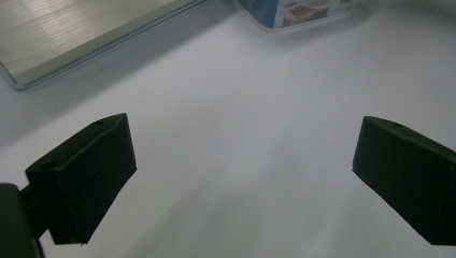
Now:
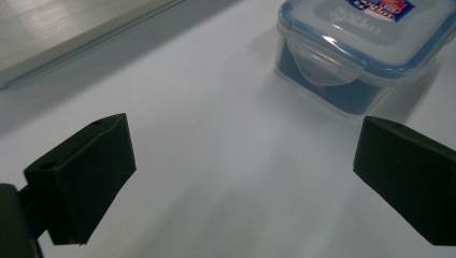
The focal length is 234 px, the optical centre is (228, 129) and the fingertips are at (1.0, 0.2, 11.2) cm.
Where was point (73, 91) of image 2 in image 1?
[90, 93]
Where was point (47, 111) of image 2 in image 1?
[66, 112]
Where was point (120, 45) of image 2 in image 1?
[136, 48]
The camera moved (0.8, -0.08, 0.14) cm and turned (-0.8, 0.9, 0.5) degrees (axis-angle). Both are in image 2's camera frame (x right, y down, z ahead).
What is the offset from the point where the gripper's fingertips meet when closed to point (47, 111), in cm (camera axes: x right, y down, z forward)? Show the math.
In image 1: (66, 112)
Lens distortion: small
Corrected for the turn = (66, 112) rotated by (0.8, -0.9, -0.5) degrees = (60, 110)
Disparity in x = 60 - 47 = 13 px
Pixels from centre = 60 - 228 = -168 px
Depth = (focal length · move right - pixels from centre · move ahead) / disparity = (234 · 0.8 - (-168) · 0.14) / 13 = (187.2 - (-23.52)) / 13 = 210.72 / 13 = 16.2 cm
Right of the camera = (x - centre x) · depth / focal length = (47 - 228) · 16.2 / 234 = -12.5 cm
Down from the camera = (y - centre y) · depth / focal length = (111 - 129) · 16.2 / 234 = -1.2 cm
From the fingertips = (right, down, depth) - fingertips = (-12.5, -1.2, 16.2) - (1.0, 0.2, 11.2) = (-13.5, -1.4, 5.0) cm
Would closing now pinch that exact spot? no
